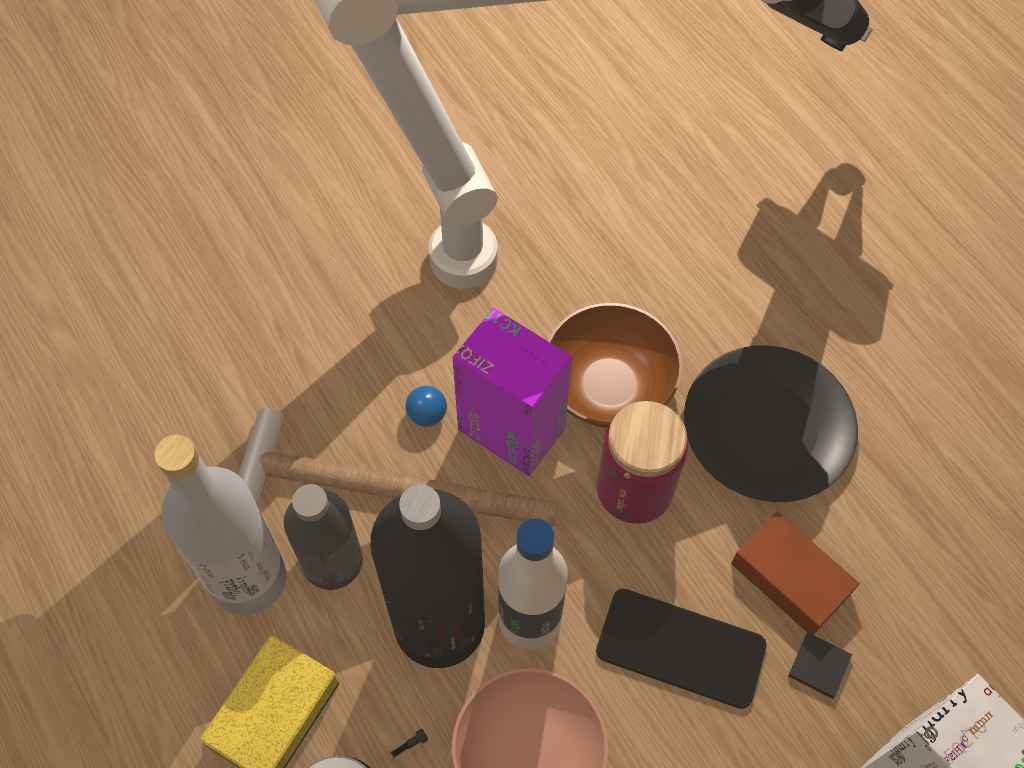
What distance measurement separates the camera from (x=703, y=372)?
1.293m

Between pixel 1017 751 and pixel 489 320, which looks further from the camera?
pixel 489 320

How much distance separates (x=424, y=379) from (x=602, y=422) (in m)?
0.202

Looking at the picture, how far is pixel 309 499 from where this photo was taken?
1072mm

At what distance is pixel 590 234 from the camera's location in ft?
4.562

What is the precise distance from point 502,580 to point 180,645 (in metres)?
0.339

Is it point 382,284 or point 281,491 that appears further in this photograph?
point 382,284

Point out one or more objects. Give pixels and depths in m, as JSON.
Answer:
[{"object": "bolt", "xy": [411, 743], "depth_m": 1.125}, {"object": "hammer", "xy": [369, 479], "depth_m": 1.226}]

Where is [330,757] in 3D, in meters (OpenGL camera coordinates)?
(-0.152, -0.312, -1.031)

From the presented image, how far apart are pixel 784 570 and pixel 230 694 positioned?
0.528 m

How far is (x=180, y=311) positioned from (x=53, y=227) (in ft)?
0.625

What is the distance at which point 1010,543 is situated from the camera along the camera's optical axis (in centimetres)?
122.6

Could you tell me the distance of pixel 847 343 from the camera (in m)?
1.329

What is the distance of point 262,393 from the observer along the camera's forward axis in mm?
1297

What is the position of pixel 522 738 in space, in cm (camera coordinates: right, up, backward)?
(1.0, -32.5, -113.3)

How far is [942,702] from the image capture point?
100.7 cm

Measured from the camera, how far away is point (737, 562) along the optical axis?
1.199 m

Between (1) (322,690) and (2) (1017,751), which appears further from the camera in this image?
(1) (322,690)
